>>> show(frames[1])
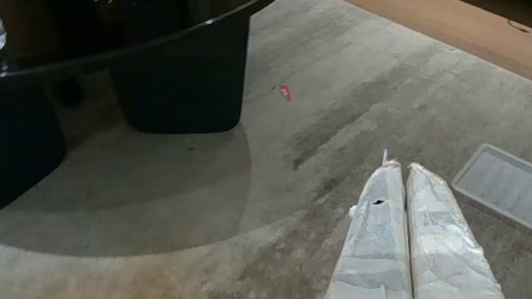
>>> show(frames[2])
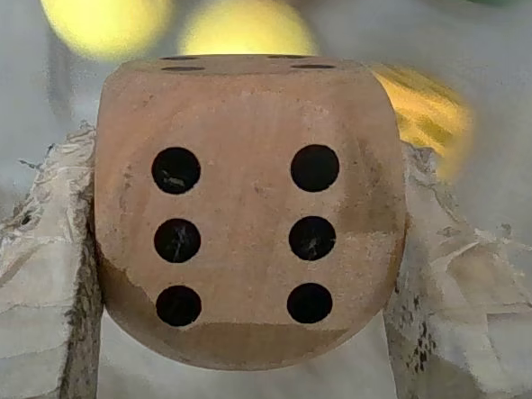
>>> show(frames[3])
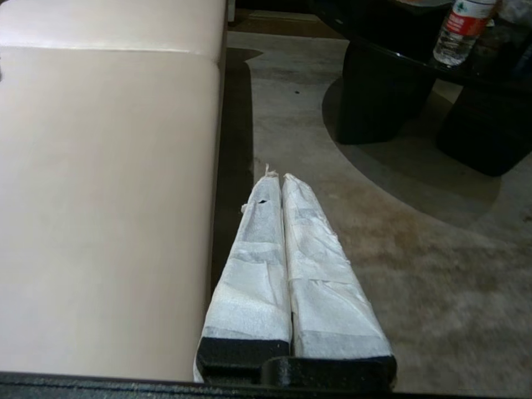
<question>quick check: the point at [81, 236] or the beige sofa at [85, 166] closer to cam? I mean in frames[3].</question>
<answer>In the depth comparison of the point at [81, 236] and the beige sofa at [85, 166], the closer one is the point at [81, 236].</answer>
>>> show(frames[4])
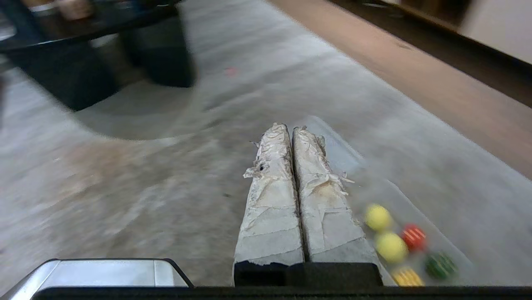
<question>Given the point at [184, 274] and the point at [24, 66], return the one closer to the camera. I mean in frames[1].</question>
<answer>Between the point at [184, 274] and the point at [24, 66], the one that comes first in depth is the point at [24, 66].</answer>
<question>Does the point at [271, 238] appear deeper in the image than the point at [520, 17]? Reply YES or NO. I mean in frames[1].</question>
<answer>NO</answer>
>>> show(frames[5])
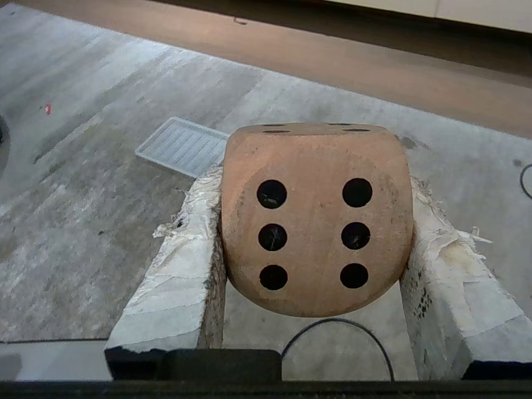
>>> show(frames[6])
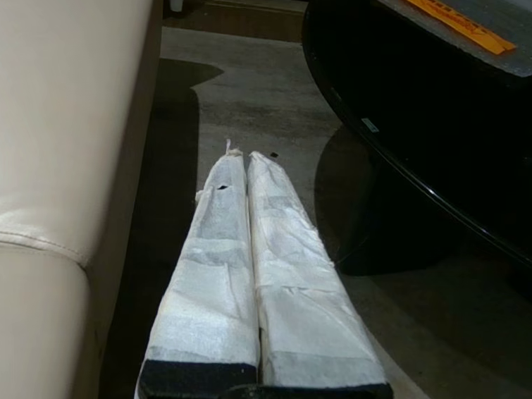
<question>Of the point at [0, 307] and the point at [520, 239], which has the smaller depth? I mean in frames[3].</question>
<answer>Checking the point at [0, 307] against the point at [520, 239], the one with less depth is the point at [0, 307].</answer>
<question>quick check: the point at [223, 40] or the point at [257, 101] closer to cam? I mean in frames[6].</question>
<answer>Of the point at [257, 101] and the point at [223, 40], the one nearer the lens is the point at [257, 101].</answer>
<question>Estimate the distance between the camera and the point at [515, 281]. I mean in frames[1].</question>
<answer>The range from the camera to the point at [515, 281] is 83.1 cm.</answer>
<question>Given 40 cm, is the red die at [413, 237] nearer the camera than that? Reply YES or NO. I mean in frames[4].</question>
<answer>NO</answer>
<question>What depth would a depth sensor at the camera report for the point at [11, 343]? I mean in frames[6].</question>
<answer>The point at [11, 343] lies at roughly 29.9 cm from the camera.</answer>
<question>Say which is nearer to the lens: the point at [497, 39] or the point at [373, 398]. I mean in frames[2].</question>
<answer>Between the point at [497, 39] and the point at [373, 398], the one that comes first in depth is the point at [497, 39].</answer>
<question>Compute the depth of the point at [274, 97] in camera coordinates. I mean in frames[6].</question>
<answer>The z-distance from the camera to the point at [274, 97] is 132.3 cm.</answer>
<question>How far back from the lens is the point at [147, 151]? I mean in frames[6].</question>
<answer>Relative to the camera, the point at [147, 151] sits at a depth of 106.9 cm.</answer>
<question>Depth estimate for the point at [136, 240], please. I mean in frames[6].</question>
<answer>Relative to the camera, the point at [136, 240] sits at a depth of 88.4 cm.</answer>
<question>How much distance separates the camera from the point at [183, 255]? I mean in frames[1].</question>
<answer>The distance between the lens and the point at [183, 255] is 92.0 cm.</answer>
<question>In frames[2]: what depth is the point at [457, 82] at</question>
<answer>The point at [457, 82] appears at a camera distance of 33.5 cm.</answer>
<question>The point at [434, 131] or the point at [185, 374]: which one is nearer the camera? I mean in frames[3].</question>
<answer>When the point at [434, 131] and the point at [185, 374] are compared by distance to the camera, the closer is the point at [185, 374].</answer>
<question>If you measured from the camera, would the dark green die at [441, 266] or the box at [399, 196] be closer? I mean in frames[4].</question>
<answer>Of the dark green die at [441, 266] and the box at [399, 196], nearest the camera position is the dark green die.</answer>
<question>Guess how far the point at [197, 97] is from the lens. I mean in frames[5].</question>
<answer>The point at [197, 97] is at a depth of 124.5 cm.</answer>
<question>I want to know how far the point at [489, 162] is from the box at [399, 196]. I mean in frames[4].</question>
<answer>As the crow flies, the point at [489, 162] to the box at [399, 196] is 33.4 cm.</answer>
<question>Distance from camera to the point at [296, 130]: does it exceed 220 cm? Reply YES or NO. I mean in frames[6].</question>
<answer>NO</answer>
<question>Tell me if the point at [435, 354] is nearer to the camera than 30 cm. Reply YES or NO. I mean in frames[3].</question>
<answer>NO</answer>
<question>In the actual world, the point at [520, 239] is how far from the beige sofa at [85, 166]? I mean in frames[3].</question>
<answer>Taking depth into account, the point at [520, 239] and the beige sofa at [85, 166] are 114.1 cm apart.</answer>
